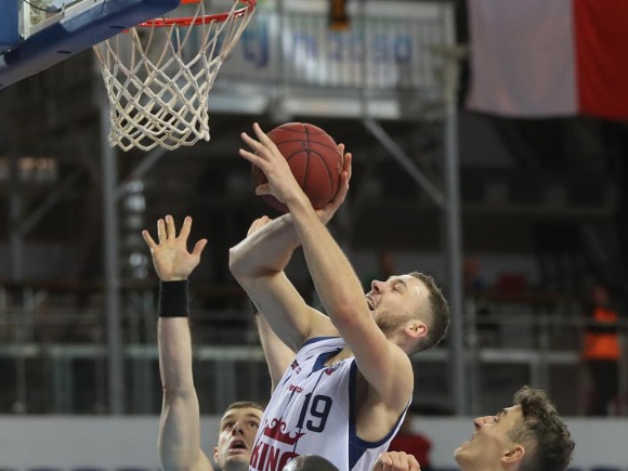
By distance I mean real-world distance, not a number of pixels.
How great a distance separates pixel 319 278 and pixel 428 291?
963 mm

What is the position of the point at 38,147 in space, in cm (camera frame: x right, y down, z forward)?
(-340, -108, 3069)

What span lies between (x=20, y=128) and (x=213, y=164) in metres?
4.08

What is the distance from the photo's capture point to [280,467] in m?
8.15

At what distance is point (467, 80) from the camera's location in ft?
105

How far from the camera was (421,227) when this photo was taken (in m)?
36.6

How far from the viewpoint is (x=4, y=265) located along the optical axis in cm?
3344

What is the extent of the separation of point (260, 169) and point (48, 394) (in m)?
15.0

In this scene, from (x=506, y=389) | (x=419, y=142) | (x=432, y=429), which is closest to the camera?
(x=432, y=429)

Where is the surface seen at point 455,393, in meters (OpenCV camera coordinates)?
(1.35, 1.51, 23.74)

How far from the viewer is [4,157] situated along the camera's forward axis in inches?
1311

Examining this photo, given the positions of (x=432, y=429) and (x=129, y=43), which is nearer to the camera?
(x=129, y=43)

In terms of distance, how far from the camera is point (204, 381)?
23166 mm

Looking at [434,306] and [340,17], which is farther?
[340,17]

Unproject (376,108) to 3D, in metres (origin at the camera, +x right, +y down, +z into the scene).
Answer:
(0.63, -1.28, 25.23)

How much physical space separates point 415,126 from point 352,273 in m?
20.2

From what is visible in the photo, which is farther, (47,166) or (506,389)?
(47,166)

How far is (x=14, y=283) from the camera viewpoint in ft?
83.9

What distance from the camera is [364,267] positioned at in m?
35.7

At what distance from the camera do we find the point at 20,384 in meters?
22.9

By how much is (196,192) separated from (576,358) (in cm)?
866

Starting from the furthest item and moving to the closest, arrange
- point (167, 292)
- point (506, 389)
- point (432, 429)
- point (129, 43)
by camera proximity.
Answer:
point (506, 389)
point (432, 429)
point (129, 43)
point (167, 292)

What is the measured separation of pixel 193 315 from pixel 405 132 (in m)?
6.29
